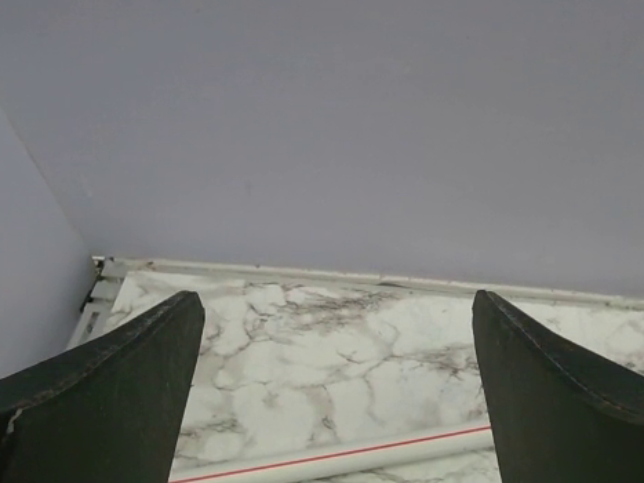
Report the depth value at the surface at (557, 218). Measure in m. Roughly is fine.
Around 0.51m.
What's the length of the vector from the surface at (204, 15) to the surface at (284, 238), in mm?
approx 259mm
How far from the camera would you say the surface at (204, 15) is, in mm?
I'd estimate 396mm.
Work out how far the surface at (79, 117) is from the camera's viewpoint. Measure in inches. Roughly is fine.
About 20in from the camera.
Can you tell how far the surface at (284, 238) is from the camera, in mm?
It's 595mm away.
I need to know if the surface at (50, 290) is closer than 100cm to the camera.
Yes
